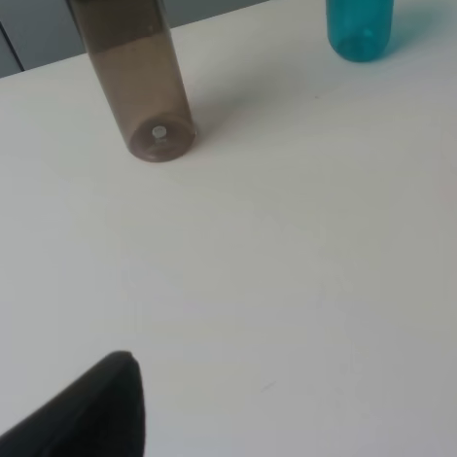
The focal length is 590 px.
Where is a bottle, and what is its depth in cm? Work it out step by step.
Location: (123, 24)
Endpoints: (100, 82), (174, 52)
Span in the image = √((174 − 100)² + (82 − 52)²) = 80 px
True span ≈ 6.1 cm
Distance from the camera = focal length × true span / span in the image = 590 × 6.1 / 80 = 45.0 cm
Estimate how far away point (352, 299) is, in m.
0.426
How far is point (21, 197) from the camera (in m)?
0.491
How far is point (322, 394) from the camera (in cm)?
38.2
